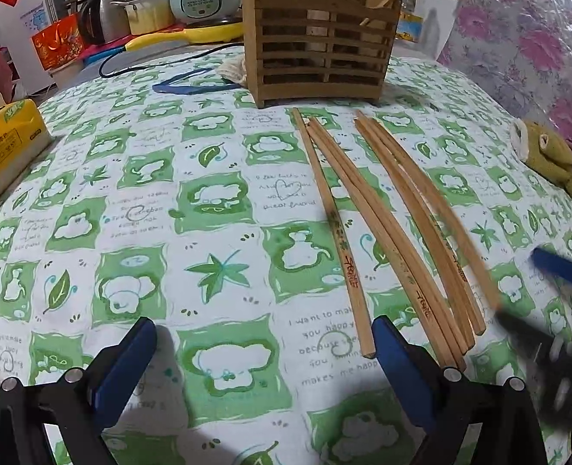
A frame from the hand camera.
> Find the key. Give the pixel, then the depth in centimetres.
Not in the image
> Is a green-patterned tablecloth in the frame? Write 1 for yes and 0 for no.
1
